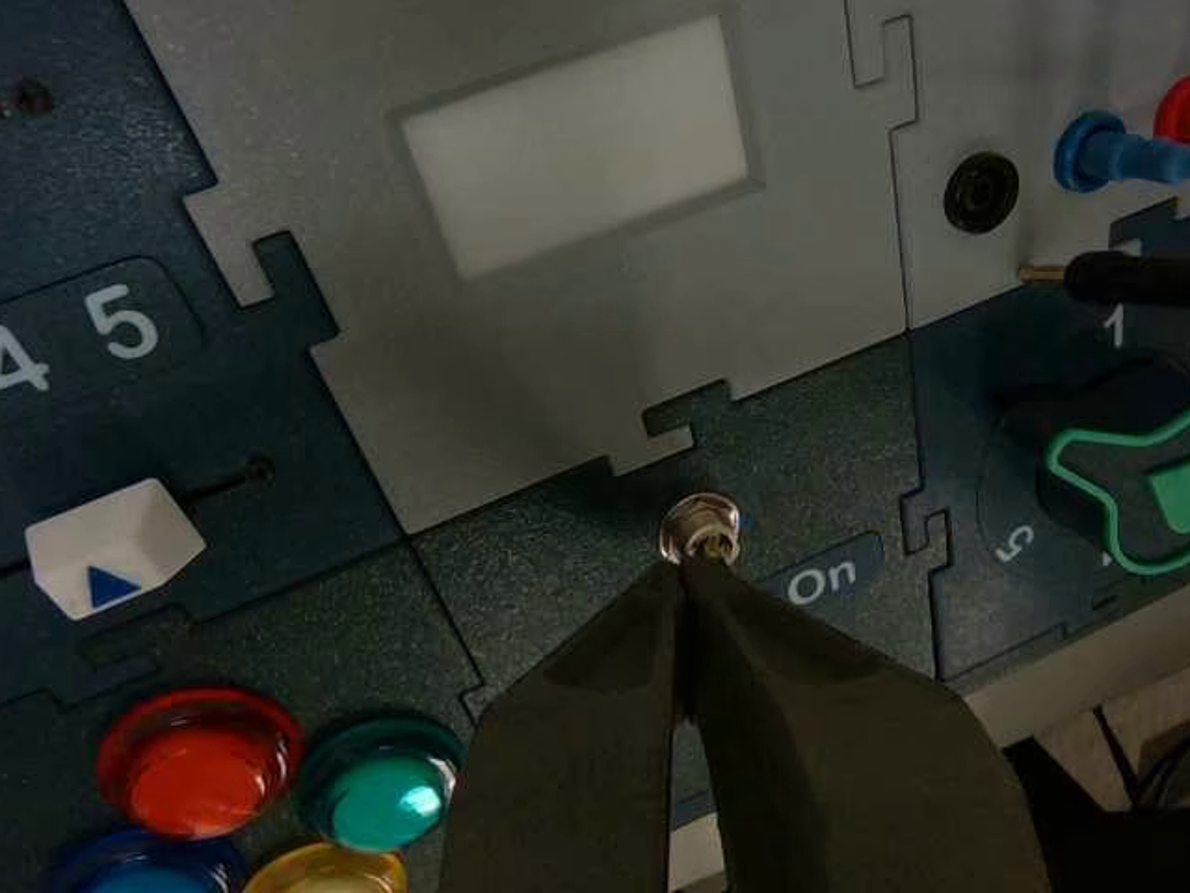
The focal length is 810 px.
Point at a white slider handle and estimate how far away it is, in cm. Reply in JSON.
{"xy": [114, 551], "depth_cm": 10.9}
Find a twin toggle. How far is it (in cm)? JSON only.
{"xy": [701, 533], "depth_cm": 15.1}
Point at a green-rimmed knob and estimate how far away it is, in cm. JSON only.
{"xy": [1164, 488], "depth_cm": 16.3}
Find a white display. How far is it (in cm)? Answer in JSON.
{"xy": [577, 140], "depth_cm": 11.8}
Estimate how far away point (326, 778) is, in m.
0.152
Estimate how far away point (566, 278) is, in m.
0.127
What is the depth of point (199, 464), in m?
0.122
